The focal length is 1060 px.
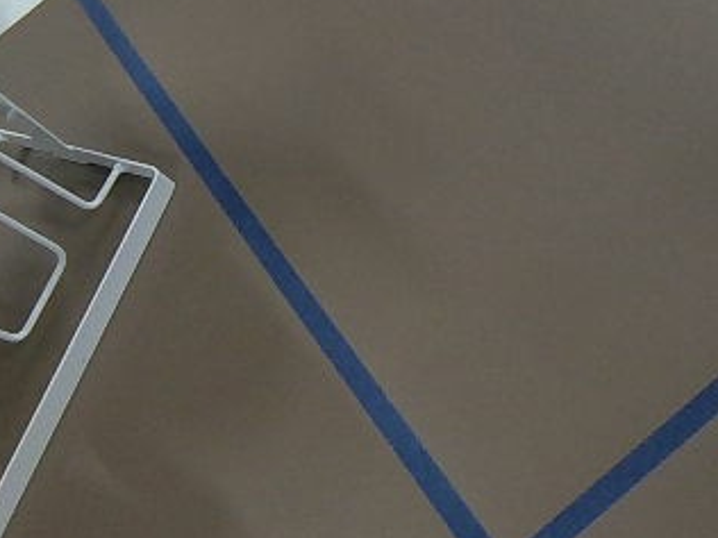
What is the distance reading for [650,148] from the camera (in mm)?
406

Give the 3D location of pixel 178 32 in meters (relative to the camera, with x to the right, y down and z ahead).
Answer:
(-0.088, -0.117, 0.536)

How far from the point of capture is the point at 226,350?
450mm

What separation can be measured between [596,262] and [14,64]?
13.22 inches

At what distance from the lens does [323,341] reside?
432 mm

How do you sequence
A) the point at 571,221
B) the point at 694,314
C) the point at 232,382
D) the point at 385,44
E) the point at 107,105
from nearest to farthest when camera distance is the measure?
the point at 694,314
the point at 571,221
the point at 232,382
the point at 385,44
the point at 107,105

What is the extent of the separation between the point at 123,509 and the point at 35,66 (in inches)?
9.73

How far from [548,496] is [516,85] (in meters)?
0.175

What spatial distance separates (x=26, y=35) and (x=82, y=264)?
15.5cm

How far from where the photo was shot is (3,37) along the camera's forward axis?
23.00 inches

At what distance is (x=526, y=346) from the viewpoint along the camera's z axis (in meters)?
0.395

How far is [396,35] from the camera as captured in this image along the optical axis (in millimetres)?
480

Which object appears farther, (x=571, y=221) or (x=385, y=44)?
(x=385, y=44)

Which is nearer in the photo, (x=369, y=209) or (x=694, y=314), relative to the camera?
(x=694, y=314)

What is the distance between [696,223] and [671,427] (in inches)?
3.12

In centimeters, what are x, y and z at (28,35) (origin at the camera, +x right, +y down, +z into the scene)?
(-17.1, -12.3, 57.8)

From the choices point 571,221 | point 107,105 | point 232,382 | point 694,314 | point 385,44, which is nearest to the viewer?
point 694,314

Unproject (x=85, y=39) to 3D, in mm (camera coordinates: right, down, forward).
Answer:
(-138, -117, 559)

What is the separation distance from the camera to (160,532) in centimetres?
42.8

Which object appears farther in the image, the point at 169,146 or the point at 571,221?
the point at 169,146

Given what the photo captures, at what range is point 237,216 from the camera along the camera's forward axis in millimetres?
475

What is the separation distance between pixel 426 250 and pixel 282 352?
0.071 m

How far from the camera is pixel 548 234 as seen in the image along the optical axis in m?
0.410
